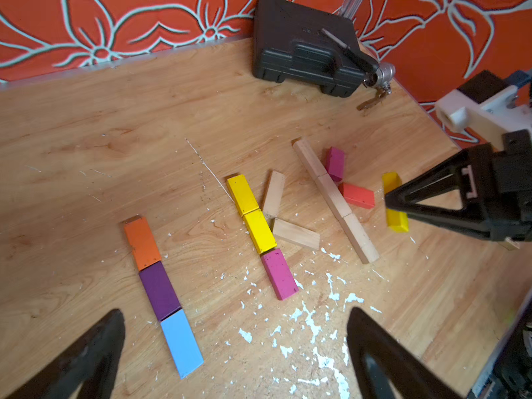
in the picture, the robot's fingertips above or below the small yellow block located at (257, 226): Below.
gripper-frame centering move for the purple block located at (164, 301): 8.7 centimeters left, then 14.5 centimeters down.
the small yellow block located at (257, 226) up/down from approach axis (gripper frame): 10.5 centimeters down.
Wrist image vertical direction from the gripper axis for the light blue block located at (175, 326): Down.
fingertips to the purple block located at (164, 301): 21.0 centimeters.
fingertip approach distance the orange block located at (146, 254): 16.1 centimeters.
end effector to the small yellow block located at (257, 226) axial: 21.5 centimeters.
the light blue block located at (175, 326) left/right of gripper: Left.
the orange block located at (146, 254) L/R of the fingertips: Left.
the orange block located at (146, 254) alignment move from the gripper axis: 11.5 centimeters left, then 10.8 centimeters down.
